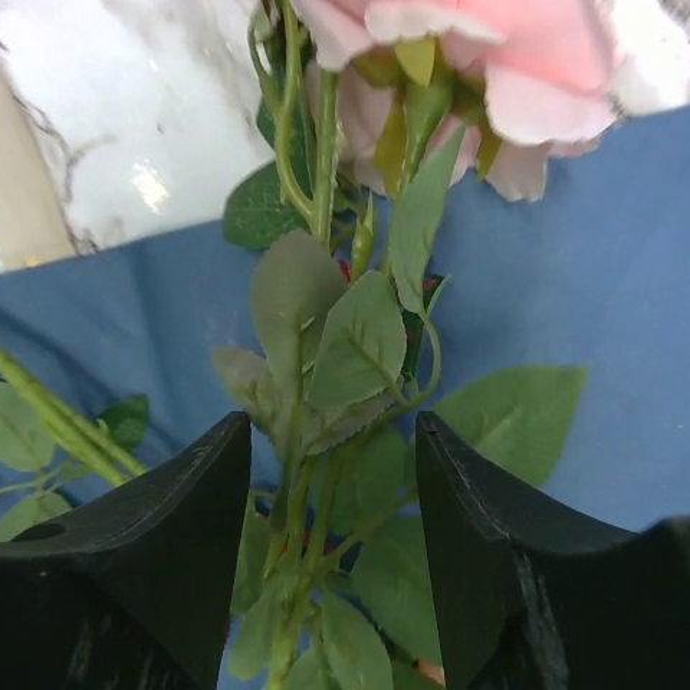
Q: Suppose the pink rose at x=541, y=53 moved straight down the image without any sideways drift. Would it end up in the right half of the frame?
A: yes
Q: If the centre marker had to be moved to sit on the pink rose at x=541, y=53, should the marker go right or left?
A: right
